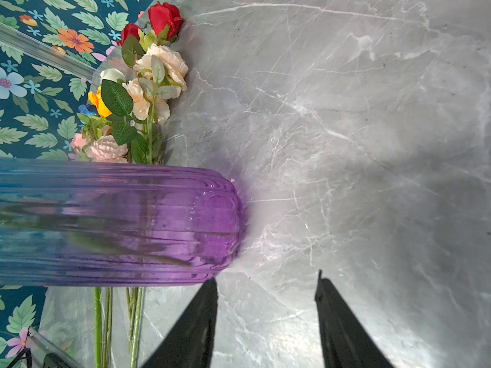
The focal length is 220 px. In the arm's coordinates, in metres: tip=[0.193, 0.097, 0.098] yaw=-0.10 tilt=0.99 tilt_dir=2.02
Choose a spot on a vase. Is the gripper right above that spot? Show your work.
Vase: at (46, 222)
Where the gripper would land: (339, 270)
Error right in the image ≈ -0.155 m
Error up in the image ≈ 0.032 m
Image right, in the arm's axes = (cos(yaw), sin(yaw)) = (cos(-0.10), sin(-0.10)) = (0.995, -0.100)
Image up, in the arm's axes = (-sin(yaw), cos(yaw)) = (0.100, 0.995)
Move = error right × image right + error up × image up = -0.155 × (0.995, -0.100) + 0.032 × (0.100, 0.995) = (-0.151, 0.047) m
New position = tip + move = (0.193, 0.097) + (-0.151, 0.047) = (0.042, 0.144) m
Distance to move = √((-0.151)² + 0.047²) = 0.158 m
Lined up (within 0.02 m)? 0.158 ≥ 0.02, so no
